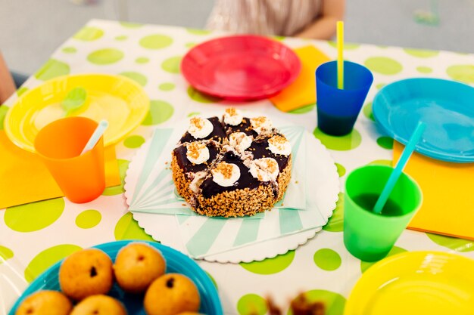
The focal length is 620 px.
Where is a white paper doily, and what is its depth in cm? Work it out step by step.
Pixel: (255, 250)
Edges: (137, 220), (337, 199)
Apparent span = sqrt((337 - 137)^2 + (220 - 199)^2) = 201 px
True span ≈ 23.9 cm
Depth = focal length * true span / apparent span = 620 * 23.9 / 201 = 73.7 cm
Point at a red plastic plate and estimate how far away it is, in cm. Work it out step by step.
Pixel: (240, 67)
Edges: (181, 67), (300, 67)
Apparent span = 300 - 181 = 119 px
True span ≈ 19.2 cm
Depth = focal length * true span / apparent span = 620 * 19.2 / 119 = 100.0 cm
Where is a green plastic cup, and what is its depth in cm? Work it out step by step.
Pixel: (370, 223)
Edges: (361, 259), (391, 167)
Apparent span = sqrt((391 - 361)^2 + (259 - 167)^2) = 97 px
True span ≈ 10.6 cm
Depth = focal length * true span / apparent span = 620 * 10.6 / 97 = 67.8 cm
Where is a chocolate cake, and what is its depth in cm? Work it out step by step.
Pixel: (232, 165)
Edges: (171, 167), (291, 162)
Apparent span = sqrt((291 - 171)^2 + (167 - 162)^2) = 120 px
True span ≈ 14.5 cm
Depth = focal length * true span / apparent span = 620 * 14.5 / 120 = 74.9 cm
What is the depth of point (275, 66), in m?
0.994
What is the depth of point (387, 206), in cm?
68.5
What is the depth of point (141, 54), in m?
1.036
